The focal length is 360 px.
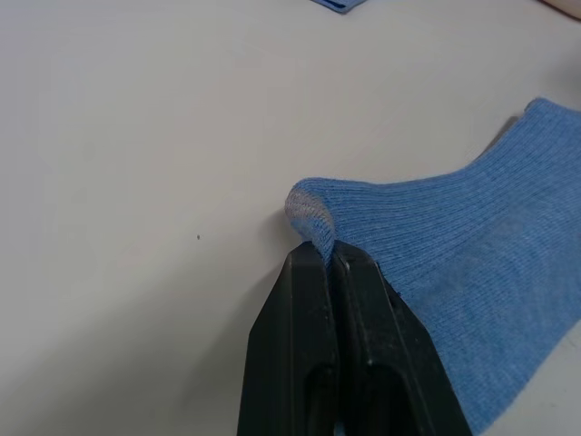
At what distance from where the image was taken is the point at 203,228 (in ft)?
0.382

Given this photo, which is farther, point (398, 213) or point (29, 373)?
point (398, 213)

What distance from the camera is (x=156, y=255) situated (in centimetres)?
10.9

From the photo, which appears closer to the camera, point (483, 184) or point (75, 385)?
point (75, 385)

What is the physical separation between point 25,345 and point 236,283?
2.16 inches

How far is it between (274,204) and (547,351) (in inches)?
3.68

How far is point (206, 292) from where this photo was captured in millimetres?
105

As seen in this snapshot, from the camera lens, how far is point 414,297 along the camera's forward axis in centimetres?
10.4

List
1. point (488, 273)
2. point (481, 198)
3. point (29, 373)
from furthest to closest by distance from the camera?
point (481, 198) > point (488, 273) > point (29, 373)

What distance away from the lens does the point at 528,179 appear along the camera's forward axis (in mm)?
150

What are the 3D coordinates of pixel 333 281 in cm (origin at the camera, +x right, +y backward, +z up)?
(0.9, -7.8, -1.4)

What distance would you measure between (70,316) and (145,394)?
0.030m

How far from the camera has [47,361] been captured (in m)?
0.088

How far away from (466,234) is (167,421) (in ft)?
0.352

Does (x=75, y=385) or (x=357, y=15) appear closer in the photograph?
(x=75, y=385)

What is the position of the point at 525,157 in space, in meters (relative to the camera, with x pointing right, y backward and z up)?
(0.103, -0.156, 0.026)

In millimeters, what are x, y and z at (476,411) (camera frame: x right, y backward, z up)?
(45, -85, -46)

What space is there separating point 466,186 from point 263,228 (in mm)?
81

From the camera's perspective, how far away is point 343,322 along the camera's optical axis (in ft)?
0.220

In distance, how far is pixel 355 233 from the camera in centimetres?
10.9

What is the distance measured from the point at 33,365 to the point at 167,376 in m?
0.032

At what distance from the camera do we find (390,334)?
61mm

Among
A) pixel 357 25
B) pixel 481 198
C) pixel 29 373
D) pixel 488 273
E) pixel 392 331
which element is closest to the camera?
pixel 392 331
